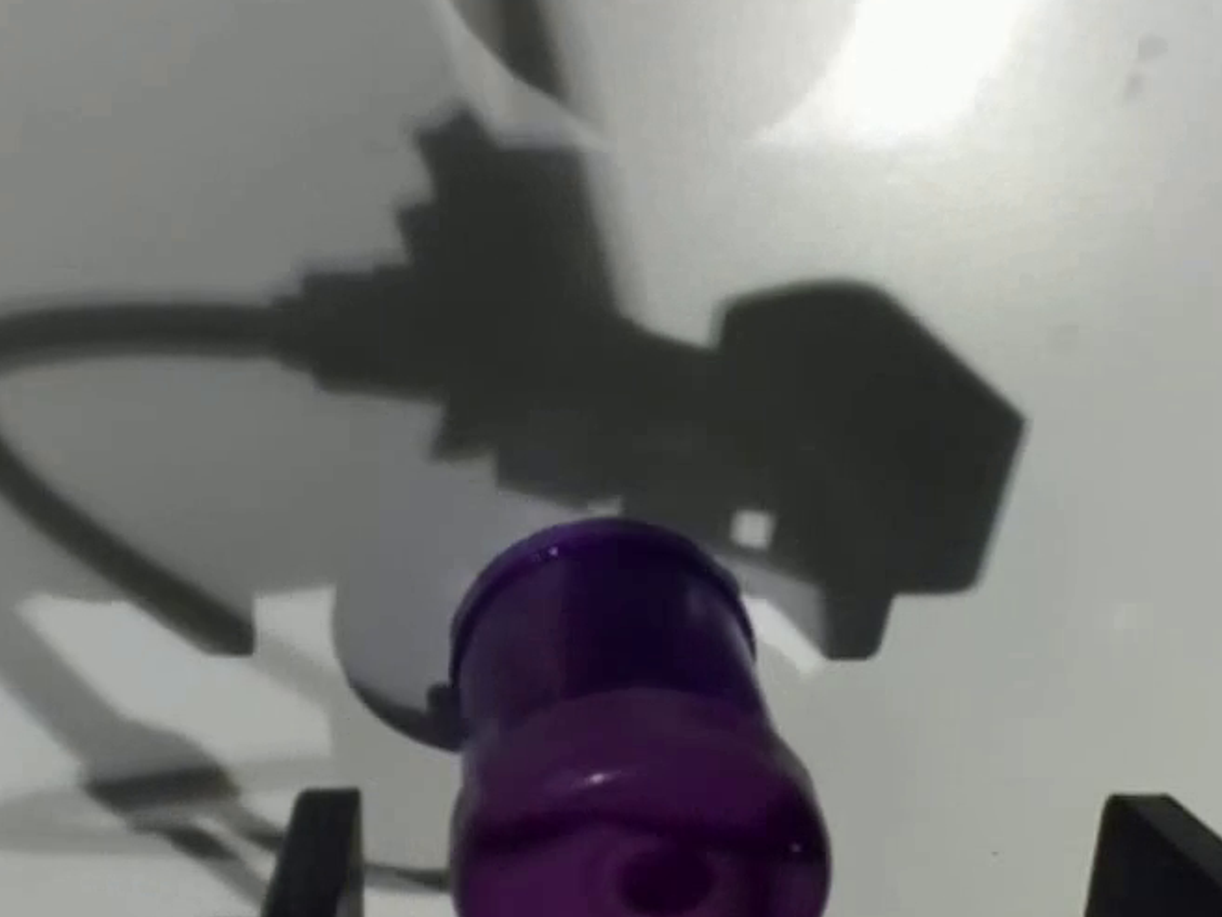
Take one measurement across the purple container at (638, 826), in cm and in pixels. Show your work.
Actual span ≈ 3.8 cm
Opposite edges: (465, 773), (801, 770)
Span in pixels = √((801 − 465)² + (773 − 770)²) = 336 px
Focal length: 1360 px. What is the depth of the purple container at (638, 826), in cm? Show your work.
Distance from the camera = focal length × actual span ÷ span in pixels = 1360 × 3.8 ÷ 336 = 15.4 cm
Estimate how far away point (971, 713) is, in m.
0.22
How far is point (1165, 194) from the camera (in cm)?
17.4
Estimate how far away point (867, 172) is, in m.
0.17
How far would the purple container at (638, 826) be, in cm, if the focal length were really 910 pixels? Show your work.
Distance from the camera = focal length × actual span ÷ span in pixels = 910 × 3.8 ÷ 336 = 10.3 cm
